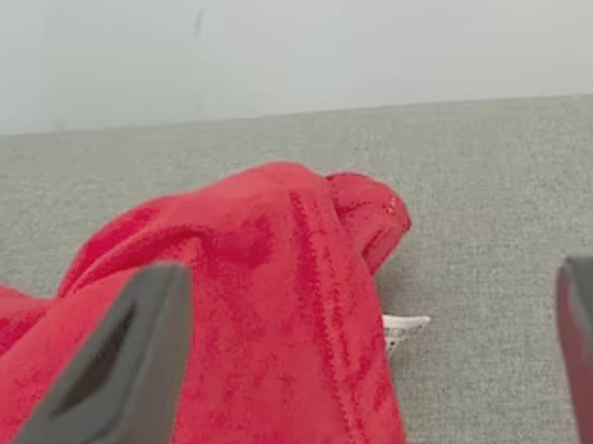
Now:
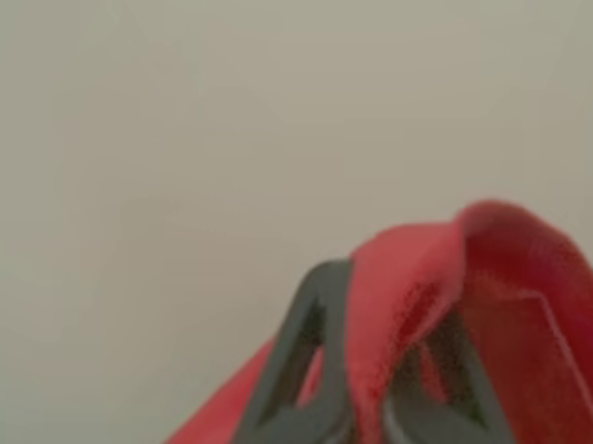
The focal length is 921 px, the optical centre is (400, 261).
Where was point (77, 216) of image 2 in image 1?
out of view
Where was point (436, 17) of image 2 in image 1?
out of view
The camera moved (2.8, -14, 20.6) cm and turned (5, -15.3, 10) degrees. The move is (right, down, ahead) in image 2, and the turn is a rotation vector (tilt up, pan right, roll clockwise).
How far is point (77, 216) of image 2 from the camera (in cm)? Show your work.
In image 1: out of view, so can't triangulate
Depth ≈ 45.6 cm
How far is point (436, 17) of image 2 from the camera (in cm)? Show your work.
In image 1: out of view, so can't triangulate
Depth ≈ 37.6 cm
